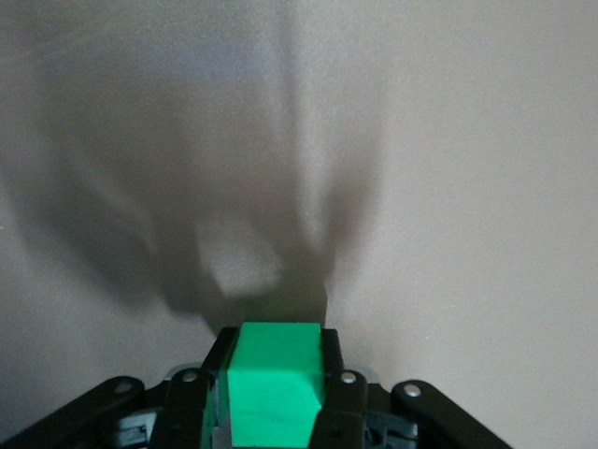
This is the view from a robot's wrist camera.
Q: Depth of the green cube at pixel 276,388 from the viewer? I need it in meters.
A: 0.123
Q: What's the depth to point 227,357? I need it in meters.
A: 0.136
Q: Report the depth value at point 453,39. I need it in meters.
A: 0.130
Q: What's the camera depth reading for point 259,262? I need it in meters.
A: 0.154
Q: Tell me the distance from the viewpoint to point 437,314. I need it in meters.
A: 0.174
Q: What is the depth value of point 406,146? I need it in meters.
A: 0.143
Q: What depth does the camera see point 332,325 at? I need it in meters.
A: 0.169
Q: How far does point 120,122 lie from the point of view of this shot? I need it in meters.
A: 0.128
